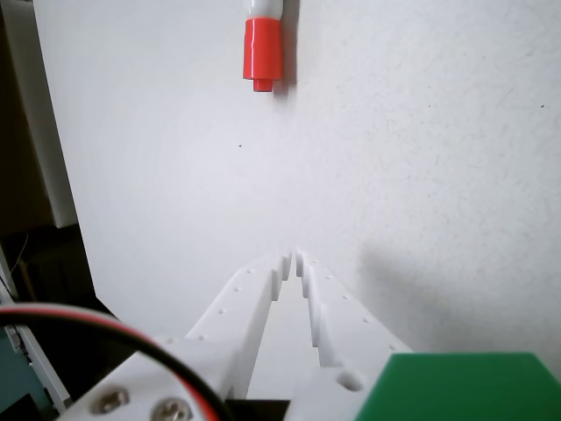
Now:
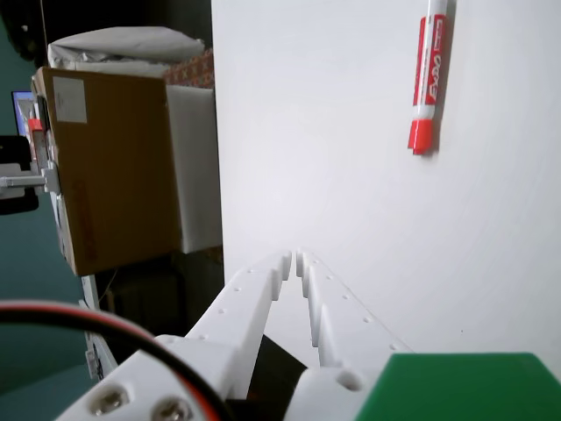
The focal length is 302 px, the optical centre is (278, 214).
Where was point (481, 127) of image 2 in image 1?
[361, 32]
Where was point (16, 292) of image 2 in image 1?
out of view
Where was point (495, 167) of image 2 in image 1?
[383, 118]
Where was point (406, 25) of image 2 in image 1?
out of view
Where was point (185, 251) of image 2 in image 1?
[57, 225]
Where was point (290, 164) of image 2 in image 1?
[121, 109]
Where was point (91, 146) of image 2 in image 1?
out of view
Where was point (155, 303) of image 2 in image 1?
[79, 271]
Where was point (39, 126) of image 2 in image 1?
out of view
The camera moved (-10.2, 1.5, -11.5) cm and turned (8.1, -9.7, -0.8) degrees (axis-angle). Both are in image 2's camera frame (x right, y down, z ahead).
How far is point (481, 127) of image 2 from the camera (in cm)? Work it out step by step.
Same point in image 1: (361, 32)
Lens distortion: small
Corrected for the turn = (361, 32) rotated by (-8.1, 9.7, 0.8) degrees = (413, 78)
Disparity in x = 413 - 481 = -68 px
Pixels from centre = 413 - 278 = 135 px
Depth = (focal length × move right - pixels from centre × move ahead) / disparity = (302 × (-10.2) - 135 × (-11.5)) / (-68) = (-3080.4 - (-1552.5)) / (-68) = -1527.9 / (-68) = 22.5 cm
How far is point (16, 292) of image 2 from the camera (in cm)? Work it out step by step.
Same point in image 1: out of view, so can't triangulate
Depth by eye ≈ 283.4 cm
